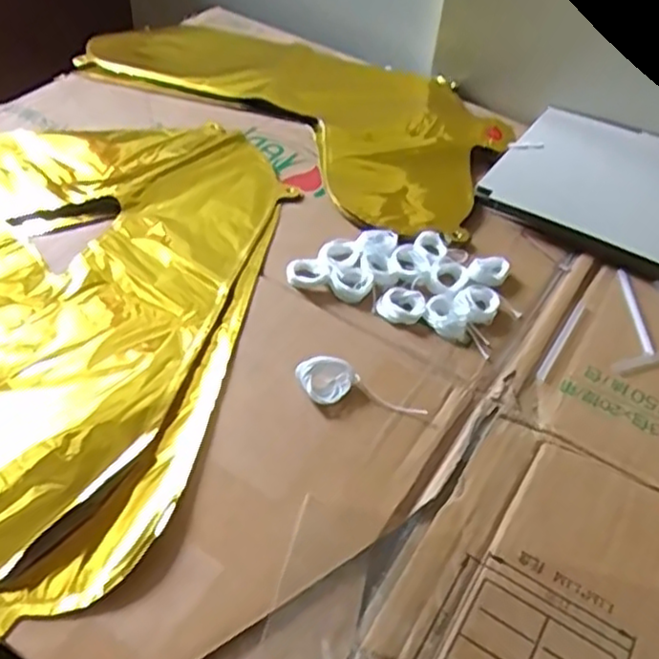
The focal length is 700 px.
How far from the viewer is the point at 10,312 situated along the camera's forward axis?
42.6 cm

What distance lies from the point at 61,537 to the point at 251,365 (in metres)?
0.14

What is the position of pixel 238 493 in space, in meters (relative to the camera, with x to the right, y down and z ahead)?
(-0.046, 0.083, 0.354)

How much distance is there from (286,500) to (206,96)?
1.419ft

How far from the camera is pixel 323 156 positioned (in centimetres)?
58.8

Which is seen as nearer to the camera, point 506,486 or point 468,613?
point 468,613

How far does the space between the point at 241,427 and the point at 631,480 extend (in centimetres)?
21.5

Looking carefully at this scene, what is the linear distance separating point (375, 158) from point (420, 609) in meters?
0.41

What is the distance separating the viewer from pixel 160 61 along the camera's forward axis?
0.75 metres

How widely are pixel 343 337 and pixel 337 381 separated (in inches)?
1.65

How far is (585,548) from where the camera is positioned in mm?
352

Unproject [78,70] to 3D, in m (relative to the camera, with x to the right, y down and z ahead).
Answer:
(-0.247, -0.256, 0.691)

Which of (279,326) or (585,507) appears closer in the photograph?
(585,507)

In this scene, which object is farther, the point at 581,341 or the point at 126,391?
the point at 581,341

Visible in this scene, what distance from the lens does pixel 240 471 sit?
1.189 feet

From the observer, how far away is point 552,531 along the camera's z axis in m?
0.36

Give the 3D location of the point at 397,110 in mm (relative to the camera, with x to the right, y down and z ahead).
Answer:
(66, -211, 675)

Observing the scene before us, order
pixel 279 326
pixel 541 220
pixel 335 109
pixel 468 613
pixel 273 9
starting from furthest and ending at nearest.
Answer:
pixel 273 9 → pixel 335 109 → pixel 541 220 → pixel 279 326 → pixel 468 613

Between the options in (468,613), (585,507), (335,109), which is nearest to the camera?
(468,613)

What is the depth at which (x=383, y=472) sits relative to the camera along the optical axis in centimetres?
37.4

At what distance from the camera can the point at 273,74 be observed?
0.67m

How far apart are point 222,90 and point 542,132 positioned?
29.6 cm

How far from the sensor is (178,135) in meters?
0.59
